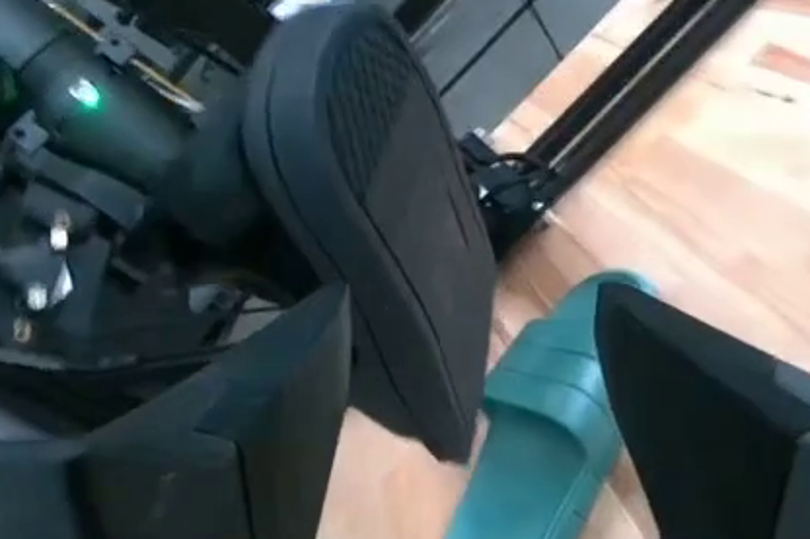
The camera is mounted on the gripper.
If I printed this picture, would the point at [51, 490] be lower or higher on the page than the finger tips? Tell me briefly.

In the picture, the point at [51, 490] appears lower than the finger tips.

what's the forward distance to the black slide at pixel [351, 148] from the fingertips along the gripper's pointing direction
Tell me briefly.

8.9 centimetres along the approach axis.

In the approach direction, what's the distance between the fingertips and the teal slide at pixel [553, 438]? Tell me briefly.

24.5 centimetres from the fingertips.

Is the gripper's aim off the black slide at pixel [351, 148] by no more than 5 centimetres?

Yes.

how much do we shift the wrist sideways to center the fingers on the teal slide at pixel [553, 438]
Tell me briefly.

Should be 7.8 centimetres right.

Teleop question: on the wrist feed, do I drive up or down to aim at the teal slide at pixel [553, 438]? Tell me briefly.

Down, as the camera sees it.

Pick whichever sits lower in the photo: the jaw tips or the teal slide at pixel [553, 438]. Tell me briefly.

In the photo, the teal slide at pixel [553, 438] appears lower than the jaw tips.

